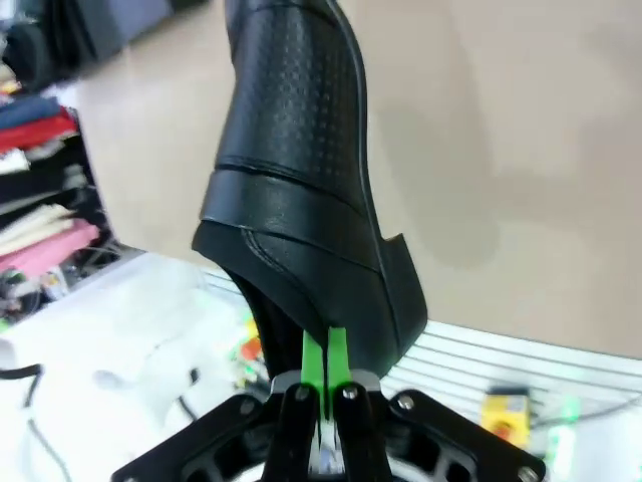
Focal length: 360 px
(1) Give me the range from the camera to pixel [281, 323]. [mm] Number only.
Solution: 149
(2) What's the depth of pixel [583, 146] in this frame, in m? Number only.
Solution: 0.214
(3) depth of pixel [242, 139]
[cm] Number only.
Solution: 13.3
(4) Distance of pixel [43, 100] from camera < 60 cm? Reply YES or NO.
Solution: NO.
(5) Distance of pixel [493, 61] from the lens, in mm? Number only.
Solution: 229
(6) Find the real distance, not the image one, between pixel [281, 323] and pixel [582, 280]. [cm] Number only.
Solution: 26.0
